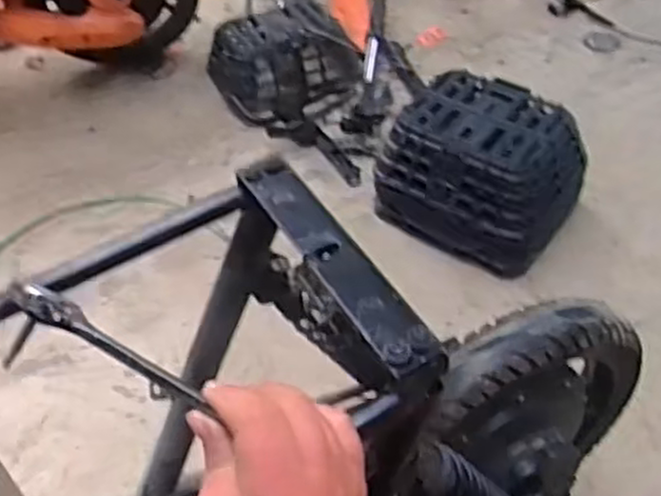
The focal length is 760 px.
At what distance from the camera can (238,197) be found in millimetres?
542

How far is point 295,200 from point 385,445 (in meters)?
0.169

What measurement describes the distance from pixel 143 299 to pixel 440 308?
510mm

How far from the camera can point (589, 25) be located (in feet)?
5.908

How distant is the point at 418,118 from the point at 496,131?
0.439ft

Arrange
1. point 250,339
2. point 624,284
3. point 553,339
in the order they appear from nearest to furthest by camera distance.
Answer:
point 553,339, point 250,339, point 624,284

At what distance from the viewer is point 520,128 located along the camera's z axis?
4.079 feet

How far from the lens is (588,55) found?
174.6cm

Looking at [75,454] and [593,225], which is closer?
[75,454]

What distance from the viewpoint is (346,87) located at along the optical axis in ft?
5.358

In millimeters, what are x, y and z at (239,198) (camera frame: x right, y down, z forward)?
(-65, -35, 543)

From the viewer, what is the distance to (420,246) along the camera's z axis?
4.448ft

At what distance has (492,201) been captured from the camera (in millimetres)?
1237

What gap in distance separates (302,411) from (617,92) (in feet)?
4.813

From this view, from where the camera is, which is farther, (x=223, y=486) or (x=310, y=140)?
(x=310, y=140)

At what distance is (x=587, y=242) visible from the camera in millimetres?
1380

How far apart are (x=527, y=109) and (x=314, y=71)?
1.931ft

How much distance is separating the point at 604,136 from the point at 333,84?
0.590 m

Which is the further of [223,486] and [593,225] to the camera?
[593,225]

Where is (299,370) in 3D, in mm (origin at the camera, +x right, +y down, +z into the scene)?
(-50, 198, 1221)

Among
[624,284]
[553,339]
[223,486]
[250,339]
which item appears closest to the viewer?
[223,486]

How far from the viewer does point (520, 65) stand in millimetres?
1778

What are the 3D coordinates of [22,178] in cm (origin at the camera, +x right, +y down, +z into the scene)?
(-62.5, -14.0, 154.1)
